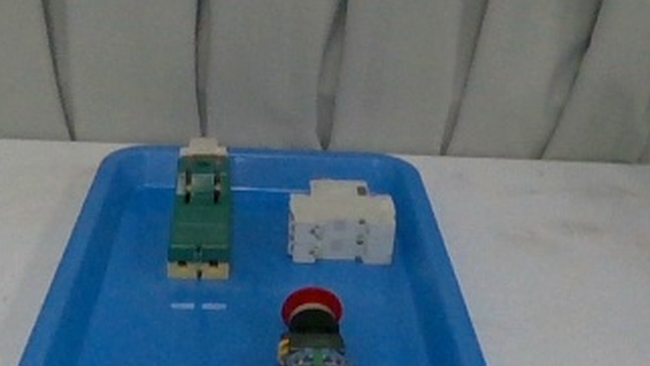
If I put my fingers on the right side of the green-topped beige block seen at x=200, y=227, from the camera's view, are they between the green-topped beige block seen at x=200, y=227 and the white terminal block seen at x=336, y=223? -> yes
For someone standing opposite the camera and facing it, is the button seen at x=311, y=350 to their right or left of the green-topped beige block seen at x=200, y=227? -> left
In a coordinate system for this image where y increases upward, would the button seen at x=311, y=350 get a higher y value than the white terminal block seen at x=336, y=223? -> no
